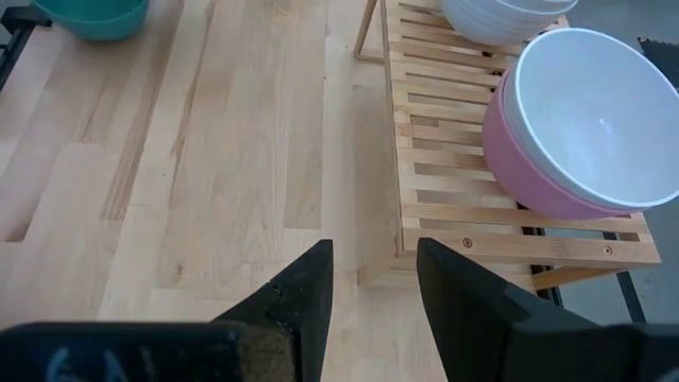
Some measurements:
Question: Left/right offset of the pink bowl at <524, 181> with respect to the end effector? No need to be exact. Answer in a sentence.
Answer: It comes to 13 centimetres to the right.

Question: Is the separation between the white bowl at <592, 100> and the tool tip below 12 centimetres? Return a boolean.
Answer: False

Question: How far in front of the tool tip does the pink bowl at <524, 181> sit along the approach axis, ignoring sideways offset? No need to be exact. Tell me briefly.
Answer: Estimated 15 centimetres.

